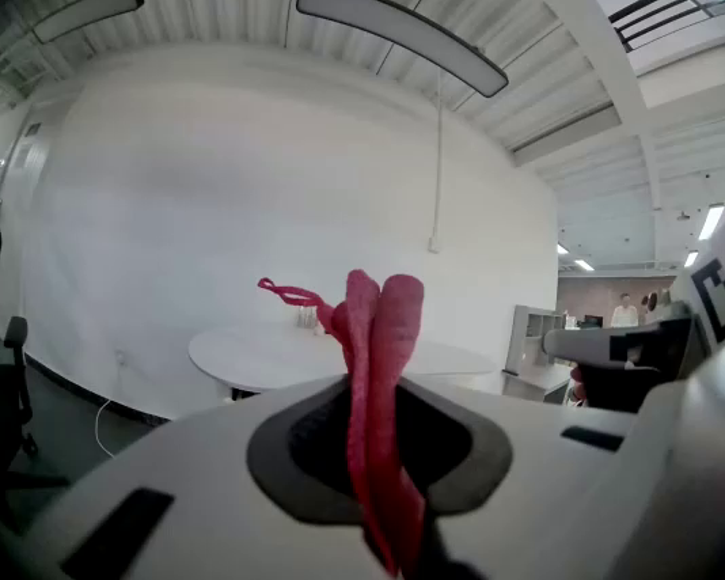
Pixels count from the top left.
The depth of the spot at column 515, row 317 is 1.409 metres.
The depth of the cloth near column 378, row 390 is 0.081 metres.
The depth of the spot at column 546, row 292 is 1.592 metres.
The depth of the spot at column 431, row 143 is 1.120 metres.
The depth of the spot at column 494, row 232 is 1.320 metres.
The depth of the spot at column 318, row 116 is 0.896 metres.
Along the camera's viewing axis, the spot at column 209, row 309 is 0.817 metres out.
